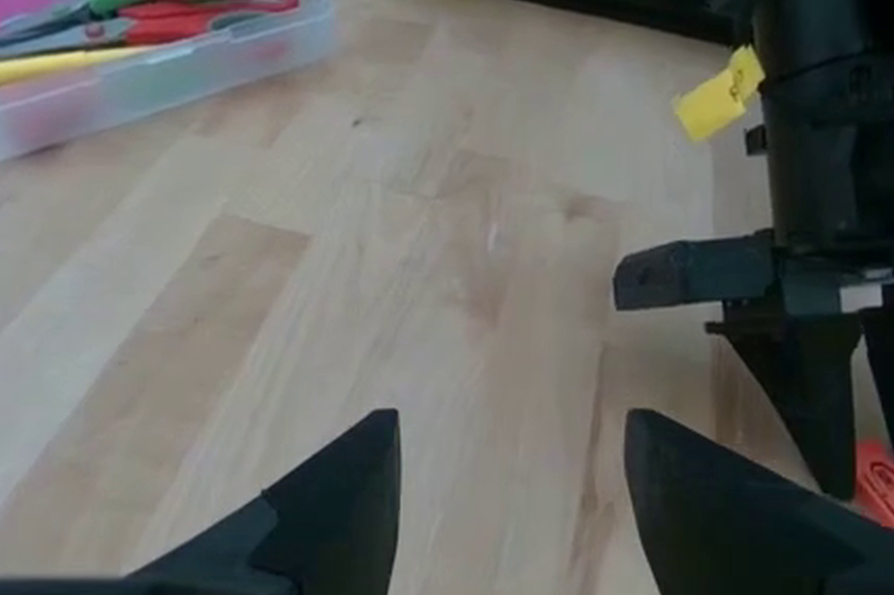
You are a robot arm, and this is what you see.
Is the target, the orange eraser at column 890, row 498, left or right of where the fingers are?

Right, as far as I can tell.

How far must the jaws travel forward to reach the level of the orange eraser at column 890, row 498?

115 millimeters along the approach axis.

